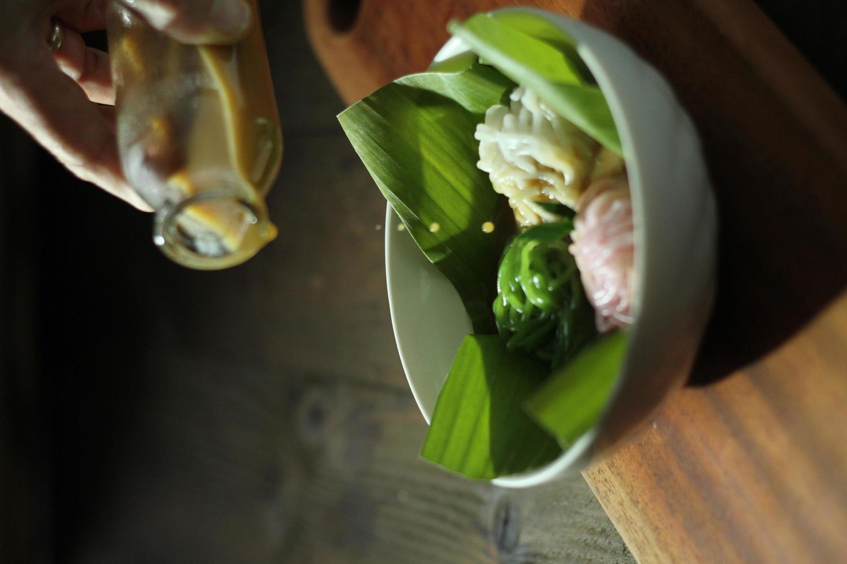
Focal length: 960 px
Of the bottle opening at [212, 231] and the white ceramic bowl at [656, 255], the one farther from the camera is the bottle opening.
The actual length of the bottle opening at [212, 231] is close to 3.6 centimeters.
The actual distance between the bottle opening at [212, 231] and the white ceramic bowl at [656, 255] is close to 12.9 centimeters.
